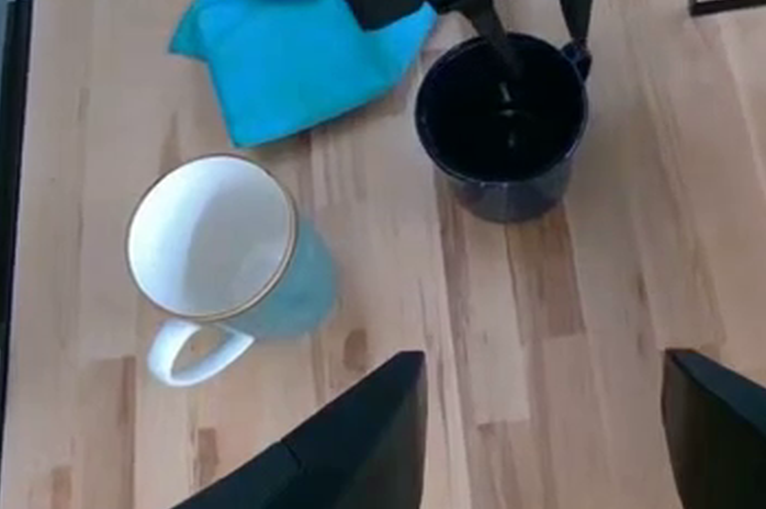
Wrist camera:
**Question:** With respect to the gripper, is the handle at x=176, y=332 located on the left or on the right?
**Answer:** Left

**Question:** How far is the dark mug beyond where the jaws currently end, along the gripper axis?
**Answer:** 37 cm

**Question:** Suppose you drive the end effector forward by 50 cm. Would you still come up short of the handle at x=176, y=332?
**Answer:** No

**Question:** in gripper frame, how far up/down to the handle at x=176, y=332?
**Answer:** 12 cm down

